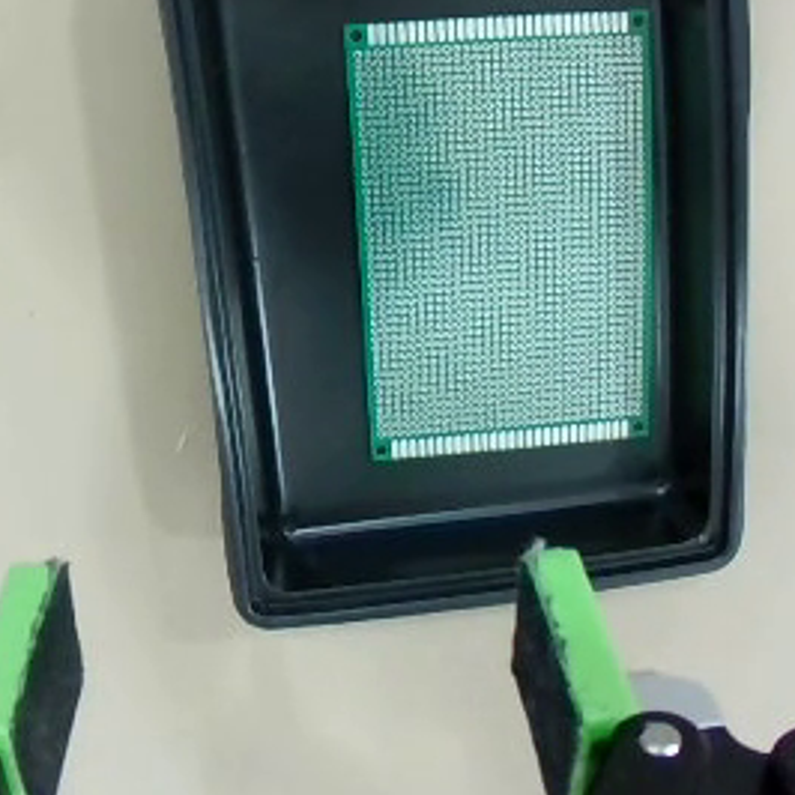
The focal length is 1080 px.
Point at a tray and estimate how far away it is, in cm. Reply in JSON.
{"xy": [291, 261], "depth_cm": 28.2}
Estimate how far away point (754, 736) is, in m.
0.333
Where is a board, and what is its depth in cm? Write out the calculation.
Location: (506, 234)
Edges: (496, 15), (522, 448)
Span in pixels = sqrt((522 - 496)^2 + (448 - 15)^2) = 434 px
Actual span: about 11.9 cm
Distance = focal length * actual span / span in pixels = 1080 * 11.9 / 434 = 29.6 cm
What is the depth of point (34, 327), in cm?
29.1
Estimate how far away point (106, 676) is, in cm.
32.2
